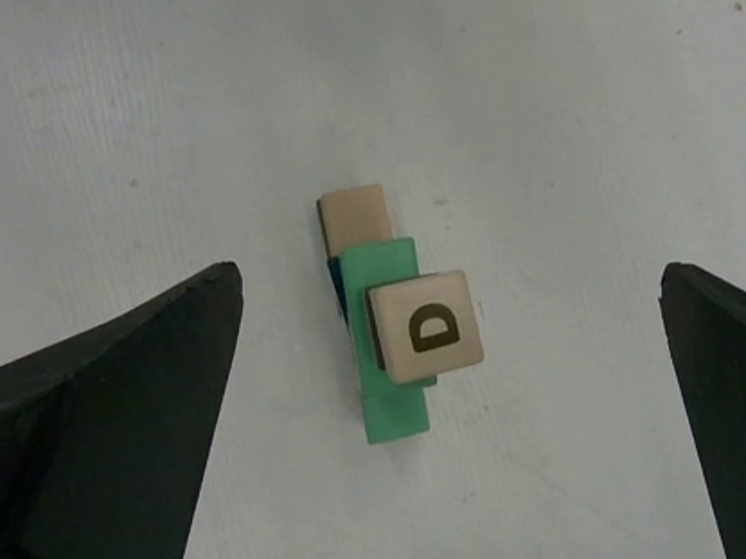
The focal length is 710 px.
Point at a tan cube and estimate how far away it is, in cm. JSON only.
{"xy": [425, 322], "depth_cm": 21.7}
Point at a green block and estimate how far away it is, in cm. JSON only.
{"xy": [392, 407], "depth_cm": 32.5}
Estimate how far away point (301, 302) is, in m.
0.36
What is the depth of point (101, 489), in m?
0.09
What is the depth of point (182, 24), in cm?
37.3
